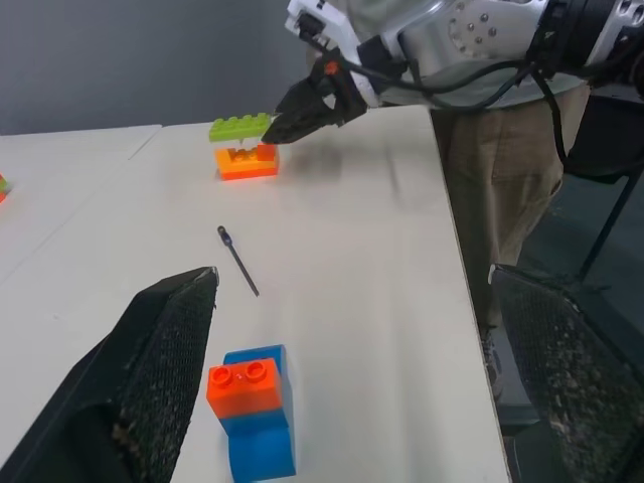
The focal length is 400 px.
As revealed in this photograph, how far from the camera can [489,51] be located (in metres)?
0.302

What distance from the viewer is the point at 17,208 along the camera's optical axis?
0.460 metres

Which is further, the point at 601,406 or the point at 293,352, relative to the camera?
the point at 293,352

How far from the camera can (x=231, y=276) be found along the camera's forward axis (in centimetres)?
31.0

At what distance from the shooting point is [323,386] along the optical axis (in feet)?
0.756

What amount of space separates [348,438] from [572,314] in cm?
16.6

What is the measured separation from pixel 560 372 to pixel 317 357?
0.608 feet

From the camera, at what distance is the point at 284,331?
0.869ft

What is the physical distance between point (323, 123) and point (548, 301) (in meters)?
0.326

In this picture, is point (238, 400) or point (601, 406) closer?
point (601, 406)

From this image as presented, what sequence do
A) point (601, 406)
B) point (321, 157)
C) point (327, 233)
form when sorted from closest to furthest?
point (601, 406) → point (327, 233) → point (321, 157)

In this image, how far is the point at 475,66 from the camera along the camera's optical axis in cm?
32.6

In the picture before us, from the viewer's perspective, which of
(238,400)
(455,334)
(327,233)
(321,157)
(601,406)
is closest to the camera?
(601,406)

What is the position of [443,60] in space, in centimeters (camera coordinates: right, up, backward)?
(10.0, 15.1, -32.3)

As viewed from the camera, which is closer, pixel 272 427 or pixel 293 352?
pixel 272 427

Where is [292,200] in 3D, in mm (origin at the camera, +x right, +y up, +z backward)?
(-29, 42, -387)

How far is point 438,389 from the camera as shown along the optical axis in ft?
0.725

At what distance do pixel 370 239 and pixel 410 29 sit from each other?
0.577 ft

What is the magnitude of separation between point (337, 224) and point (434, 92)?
14.6 cm

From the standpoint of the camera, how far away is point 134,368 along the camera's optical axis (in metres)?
0.061

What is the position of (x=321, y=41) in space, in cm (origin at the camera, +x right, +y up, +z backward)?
(0.0, 17.3, -33.7)

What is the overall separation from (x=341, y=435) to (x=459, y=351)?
86mm

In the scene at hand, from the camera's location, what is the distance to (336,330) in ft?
0.856
